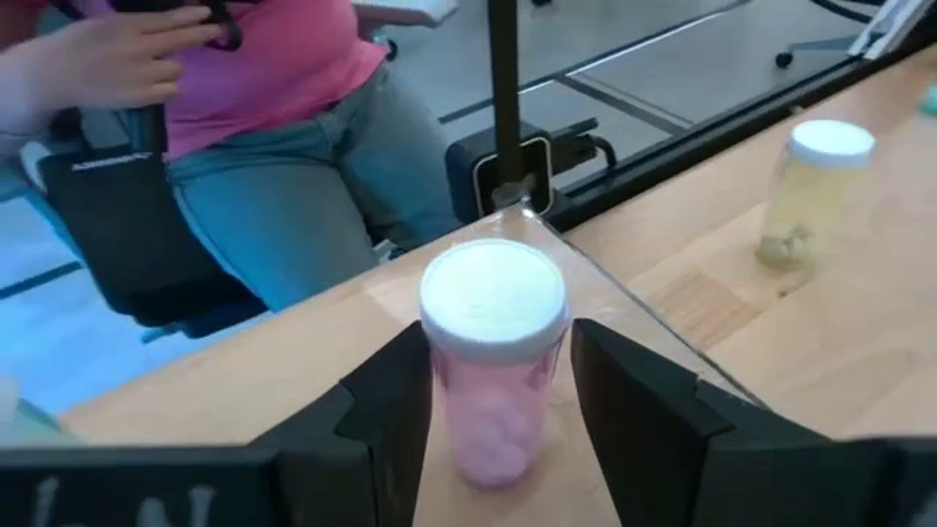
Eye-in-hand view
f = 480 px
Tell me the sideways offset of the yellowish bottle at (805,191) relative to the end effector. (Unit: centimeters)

Right by 12.8 cm.

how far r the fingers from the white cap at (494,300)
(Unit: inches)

0.9 in.

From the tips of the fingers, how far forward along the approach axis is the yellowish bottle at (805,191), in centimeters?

9.3 cm.

